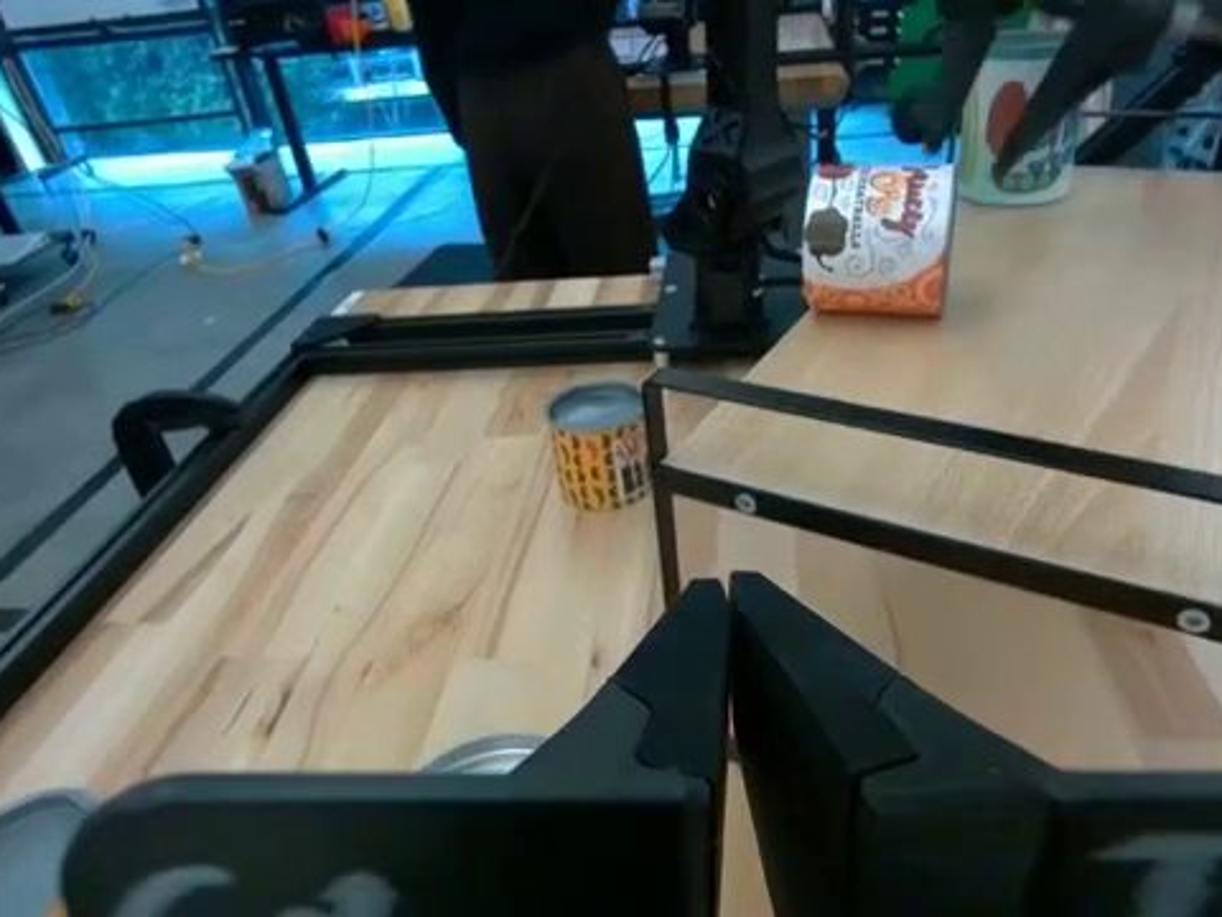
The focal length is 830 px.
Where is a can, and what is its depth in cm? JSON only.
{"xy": [599, 436], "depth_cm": 48.3}
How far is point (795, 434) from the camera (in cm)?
29.3
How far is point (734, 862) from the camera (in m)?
0.316
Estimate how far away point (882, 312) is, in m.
0.362
